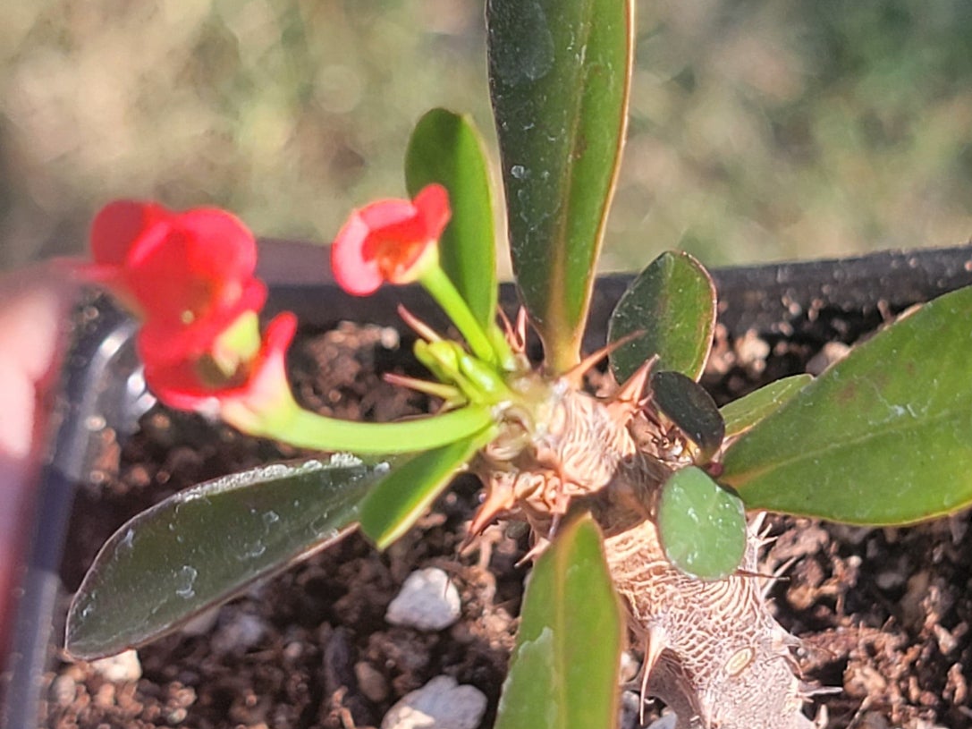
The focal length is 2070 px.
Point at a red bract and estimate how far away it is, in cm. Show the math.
Location: (176, 274)
Opposite edges: (95, 218), (240, 316)
Span in the image = √((240 - 95)² + (316 - 218)²) = 175 px
Physical span ≈ 1.0 cm
Depth = focal length × physical span / span in the image = 2070 × 1.0 / 175 = 11.8 cm
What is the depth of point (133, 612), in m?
0.150
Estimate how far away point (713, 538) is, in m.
0.135
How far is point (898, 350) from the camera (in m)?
0.142
